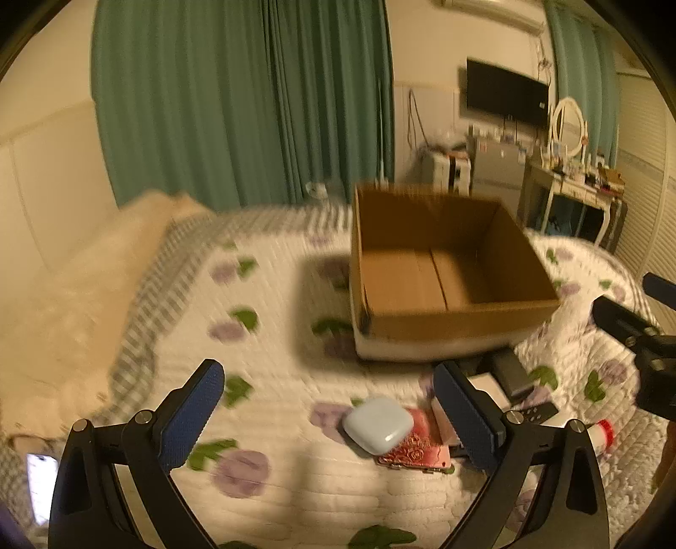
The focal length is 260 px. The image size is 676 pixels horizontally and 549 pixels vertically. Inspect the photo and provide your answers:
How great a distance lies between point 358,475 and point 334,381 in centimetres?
9.9

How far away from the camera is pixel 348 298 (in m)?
0.334

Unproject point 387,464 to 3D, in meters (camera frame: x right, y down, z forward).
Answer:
(0.048, 0.141, 0.171)

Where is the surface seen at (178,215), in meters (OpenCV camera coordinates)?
(-0.375, -0.186, 0.555)

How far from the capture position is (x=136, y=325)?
0.291m

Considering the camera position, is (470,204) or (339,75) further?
(339,75)

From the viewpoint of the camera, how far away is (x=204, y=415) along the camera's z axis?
8.2cm

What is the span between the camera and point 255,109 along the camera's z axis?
1.426 metres

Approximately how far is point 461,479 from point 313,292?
0.918 ft

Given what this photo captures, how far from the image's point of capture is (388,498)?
0.485 feet

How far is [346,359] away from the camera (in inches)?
10.78

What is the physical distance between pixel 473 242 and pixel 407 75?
73.06 inches

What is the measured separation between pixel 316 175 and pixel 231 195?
935 mm

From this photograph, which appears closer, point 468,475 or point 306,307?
point 468,475

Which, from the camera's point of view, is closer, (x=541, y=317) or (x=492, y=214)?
(x=541, y=317)

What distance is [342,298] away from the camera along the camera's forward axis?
334 millimetres

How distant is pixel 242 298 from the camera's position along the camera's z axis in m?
0.332

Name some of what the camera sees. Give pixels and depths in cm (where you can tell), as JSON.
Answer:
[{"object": "lit phone", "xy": [40, 485]}, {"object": "cream pillow", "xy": [71, 304]}, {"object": "red patterned card", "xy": [416, 454], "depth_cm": 17.6}, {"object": "pale blue earbud case", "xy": [377, 425], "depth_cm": 17.9}]
